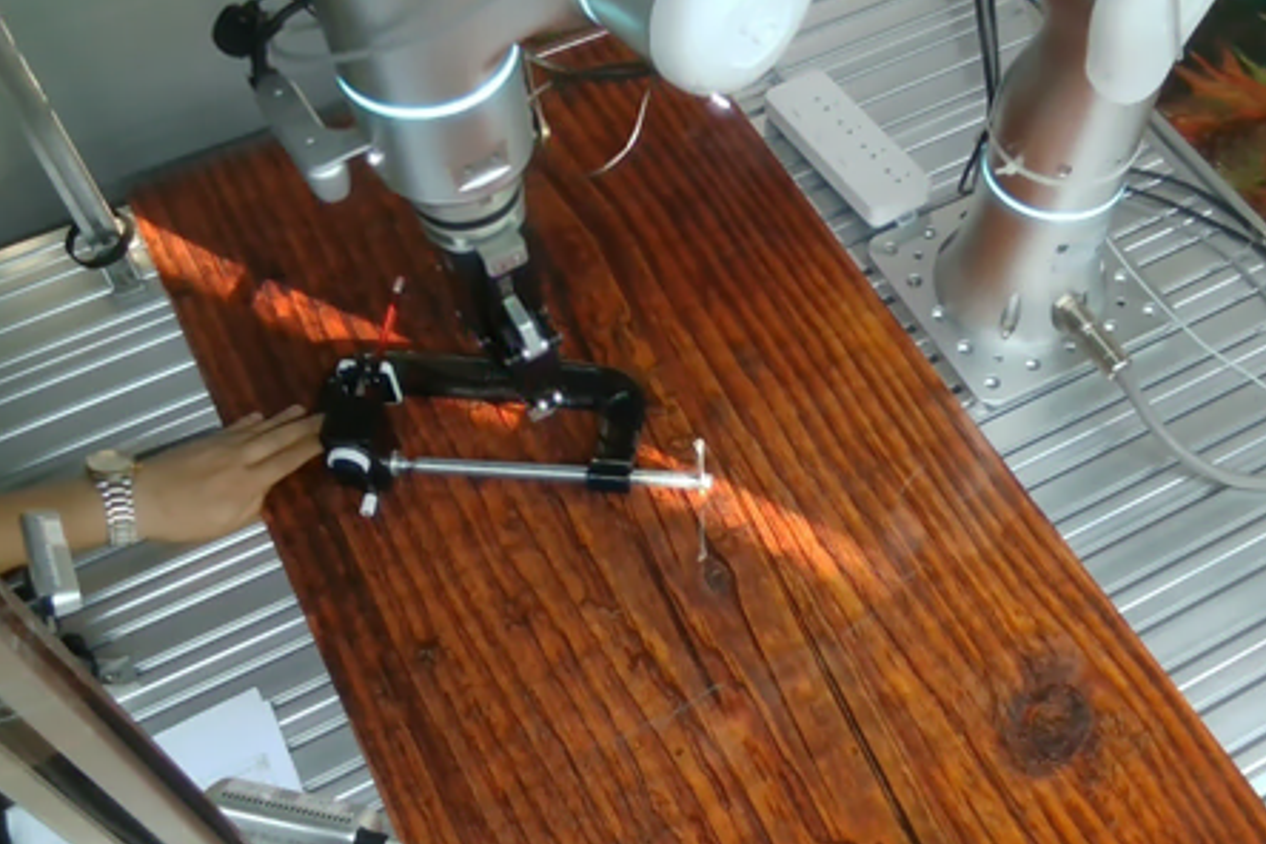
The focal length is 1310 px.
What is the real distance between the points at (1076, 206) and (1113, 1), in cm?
22.1
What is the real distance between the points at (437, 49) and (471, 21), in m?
0.023
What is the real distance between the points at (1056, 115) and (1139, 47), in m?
0.090
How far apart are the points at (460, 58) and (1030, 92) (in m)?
0.511
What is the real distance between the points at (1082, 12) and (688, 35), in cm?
41.2
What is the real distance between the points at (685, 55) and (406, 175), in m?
0.197
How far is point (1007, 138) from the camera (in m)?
1.074
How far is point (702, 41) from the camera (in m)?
0.642
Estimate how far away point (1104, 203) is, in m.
1.111
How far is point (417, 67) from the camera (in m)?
0.678
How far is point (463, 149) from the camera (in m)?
0.735
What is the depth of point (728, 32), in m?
0.646
